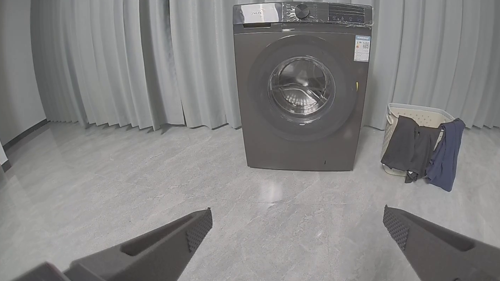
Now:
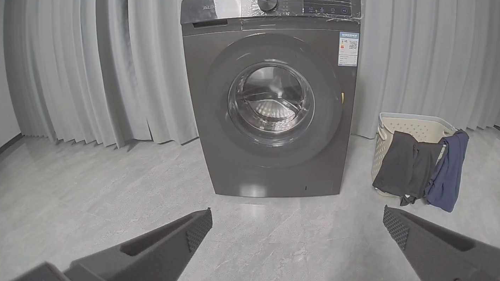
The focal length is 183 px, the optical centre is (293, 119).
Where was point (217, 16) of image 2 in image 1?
[263, 19]
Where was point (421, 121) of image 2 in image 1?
[425, 112]
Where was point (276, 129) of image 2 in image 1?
[303, 112]
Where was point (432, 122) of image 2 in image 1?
[436, 114]
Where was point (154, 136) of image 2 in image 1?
[187, 121]
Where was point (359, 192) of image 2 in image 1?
[370, 170]
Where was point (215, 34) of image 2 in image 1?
[260, 34]
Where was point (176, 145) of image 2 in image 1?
[207, 129]
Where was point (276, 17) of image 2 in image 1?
[308, 23]
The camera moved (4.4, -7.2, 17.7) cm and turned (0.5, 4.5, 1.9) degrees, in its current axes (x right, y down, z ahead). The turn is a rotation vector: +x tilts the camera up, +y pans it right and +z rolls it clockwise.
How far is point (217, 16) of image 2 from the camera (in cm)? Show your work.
Match in image 1: (263, 19)
Lens distortion: too large to triangulate
Depth ≈ 49.0 cm
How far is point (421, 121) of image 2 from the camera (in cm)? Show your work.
Match in image 1: (425, 112)
Lens distortion: too large to triangulate
Depth ≈ 84.7 cm
